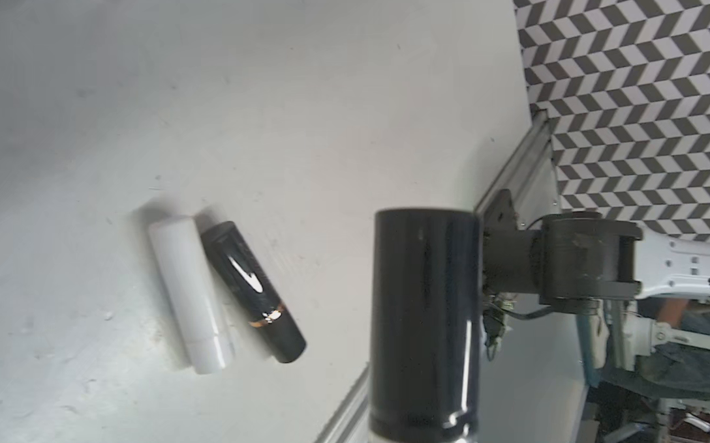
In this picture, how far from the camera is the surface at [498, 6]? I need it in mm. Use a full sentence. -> The surface at [498, 6] is at a depth of 546 millimeters.
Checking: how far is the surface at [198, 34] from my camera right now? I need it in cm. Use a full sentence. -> The surface at [198, 34] appears at a camera distance of 23.7 centimeters.
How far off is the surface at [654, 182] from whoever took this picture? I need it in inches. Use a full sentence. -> The depth of the surface at [654, 182] is 25.3 inches.
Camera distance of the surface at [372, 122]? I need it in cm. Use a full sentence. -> The camera sees the surface at [372, 122] at a depth of 34.6 centimeters.
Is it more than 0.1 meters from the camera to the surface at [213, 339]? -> Yes
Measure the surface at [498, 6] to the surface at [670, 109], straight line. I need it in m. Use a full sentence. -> In the real scene, the surface at [498, 6] and the surface at [670, 109] are separated by 0.282 meters, point to point.
